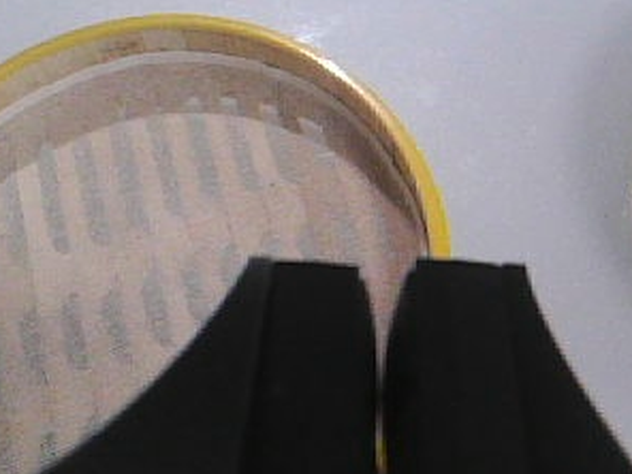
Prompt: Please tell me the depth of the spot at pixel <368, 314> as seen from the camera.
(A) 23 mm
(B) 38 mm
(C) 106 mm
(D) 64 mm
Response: (C) 106 mm

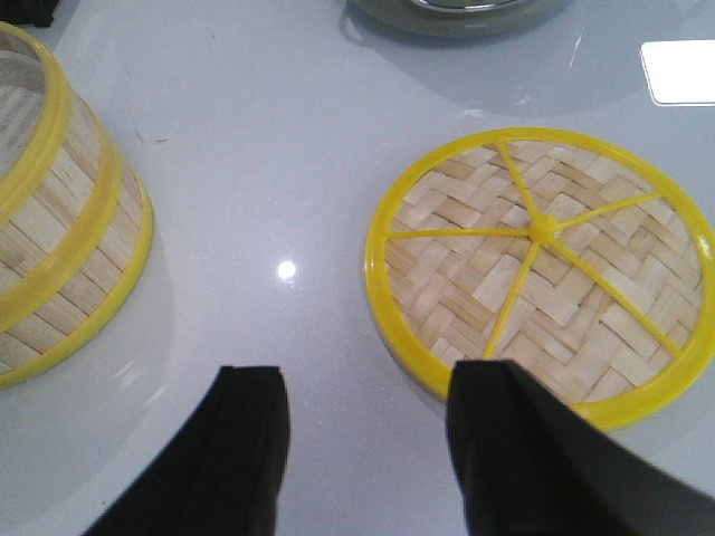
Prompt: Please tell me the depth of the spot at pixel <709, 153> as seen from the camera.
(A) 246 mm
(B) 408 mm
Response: (B) 408 mm

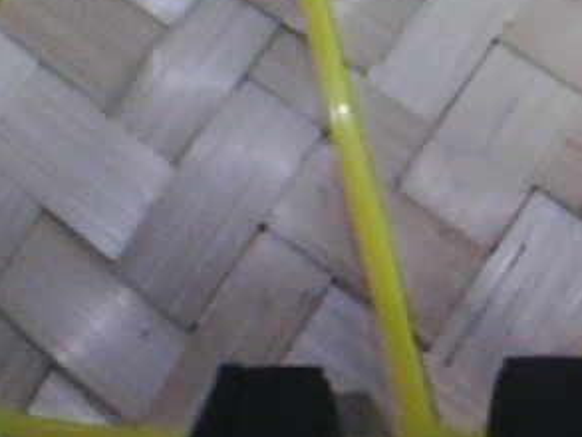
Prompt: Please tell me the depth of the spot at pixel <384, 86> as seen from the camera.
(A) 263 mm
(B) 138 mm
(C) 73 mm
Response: (B) 138 mm

